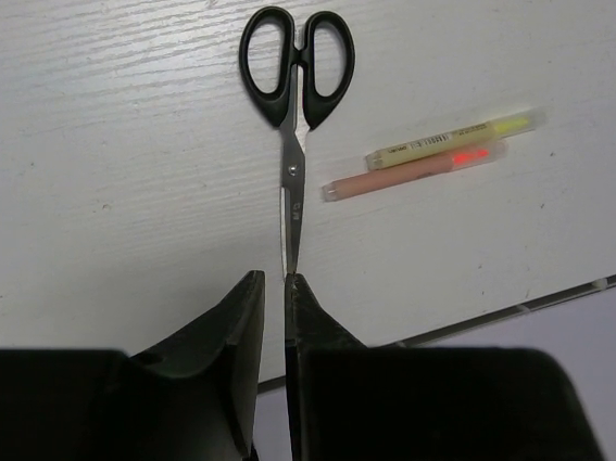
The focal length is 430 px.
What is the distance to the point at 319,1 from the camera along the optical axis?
23.6 centimetres

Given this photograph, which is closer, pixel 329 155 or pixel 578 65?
pixel 329 155

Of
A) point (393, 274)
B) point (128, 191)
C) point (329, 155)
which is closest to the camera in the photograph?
point (128, 191)

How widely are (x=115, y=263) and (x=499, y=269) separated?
25.0 centimetres

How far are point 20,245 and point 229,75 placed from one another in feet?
0.486

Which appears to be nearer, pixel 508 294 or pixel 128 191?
pixel 128 191

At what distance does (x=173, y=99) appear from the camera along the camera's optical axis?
0.228m

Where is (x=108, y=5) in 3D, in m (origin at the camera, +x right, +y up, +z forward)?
(-0.102, 0.115, 0.212)

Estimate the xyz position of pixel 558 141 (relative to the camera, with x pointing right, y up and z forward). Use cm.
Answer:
(16.7, 5.9, 29.0)

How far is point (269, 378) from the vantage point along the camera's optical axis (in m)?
0.276

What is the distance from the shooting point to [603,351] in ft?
1.097

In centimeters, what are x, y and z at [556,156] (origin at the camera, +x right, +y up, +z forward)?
(16.7, 5.0, 29.2)

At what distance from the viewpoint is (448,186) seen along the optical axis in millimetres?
277

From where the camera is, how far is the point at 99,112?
0.725 ft

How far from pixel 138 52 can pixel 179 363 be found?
201mm

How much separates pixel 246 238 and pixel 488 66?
0.183m

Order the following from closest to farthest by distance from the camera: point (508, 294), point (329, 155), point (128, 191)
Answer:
point (128, 191) < point (329, 155) < point (508, 294)

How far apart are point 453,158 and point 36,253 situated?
248mm

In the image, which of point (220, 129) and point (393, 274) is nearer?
point (220, 129)

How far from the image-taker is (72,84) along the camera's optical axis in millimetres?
215

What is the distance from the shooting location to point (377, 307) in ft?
0.929

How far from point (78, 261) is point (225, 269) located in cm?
8.2

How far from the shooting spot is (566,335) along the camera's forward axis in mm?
323
